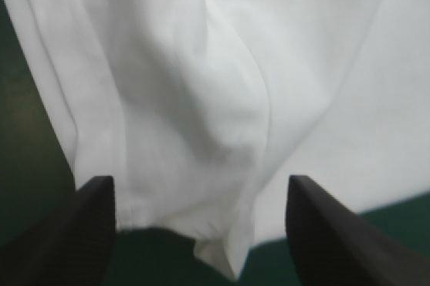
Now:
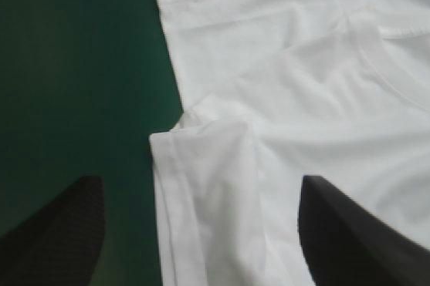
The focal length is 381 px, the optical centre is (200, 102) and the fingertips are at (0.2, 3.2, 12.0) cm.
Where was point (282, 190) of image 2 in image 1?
out of view
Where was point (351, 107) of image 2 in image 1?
out of view
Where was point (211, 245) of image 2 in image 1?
[108, 24]
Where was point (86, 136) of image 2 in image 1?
out of view
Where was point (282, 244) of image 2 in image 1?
[238, 5]
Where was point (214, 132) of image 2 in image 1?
out of view
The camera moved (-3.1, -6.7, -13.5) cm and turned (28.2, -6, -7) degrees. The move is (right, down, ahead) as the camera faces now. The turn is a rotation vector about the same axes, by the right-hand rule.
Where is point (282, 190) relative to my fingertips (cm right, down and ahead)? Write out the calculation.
Match in image 1: out of view, so can't triangulate
Depth ≈ 31.1 cm
Right of the camera = (x - centre x) × depth / focal length = (282 - 200) × 31.1 / 381 = 6.7 cm
Down from the camera = (y - centre y) × depth / focal length = (190 - 102) × 31.1 / 381 = 7.2 cm
Offset = (right, down, depth) - fingertips = (6.7, 7.2, 31.1) - (0.2, 3.2, 12.0) = (6.5, 4.0, 19.1) cm
Would the fingertips close on that exact spot? no
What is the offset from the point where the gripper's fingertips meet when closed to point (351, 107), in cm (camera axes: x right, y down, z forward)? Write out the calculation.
Match in image 1: out of view, so can't triangulate
Depth ≈ 32.7 cm
Right of the camera = (x - centre x) × depth / focal length = (351 - 200) × 32.7 / 381 = 13.0 cm
Down from the camera = (y - centre y) × depth / focal length = (107 - 102) × 32.7 / 381 = 0.4 cm
Offset = (right, down, depth) - fingertips = (13.0, 0.4, 32.7) - (0.2, 3.2, 12.0) = (12.8, -2.8, 20.7) cm
Would the fingertips close on that exact spot? no
